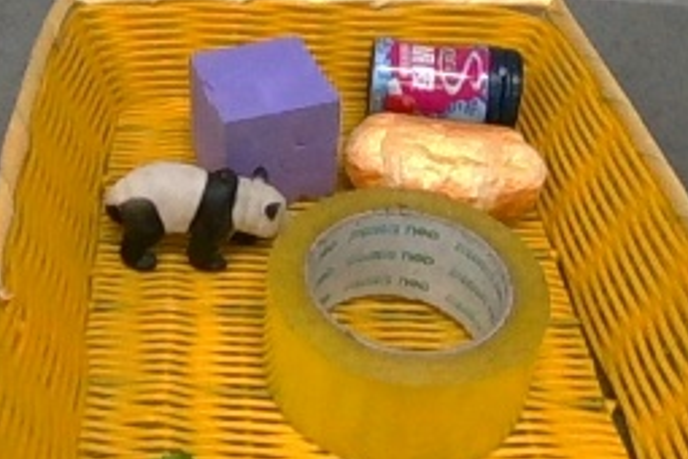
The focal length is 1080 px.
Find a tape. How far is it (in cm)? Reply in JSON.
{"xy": [387, 406], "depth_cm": 38.2}
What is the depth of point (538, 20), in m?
0.599
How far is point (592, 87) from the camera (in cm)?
53.2
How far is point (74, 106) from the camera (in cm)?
54.3
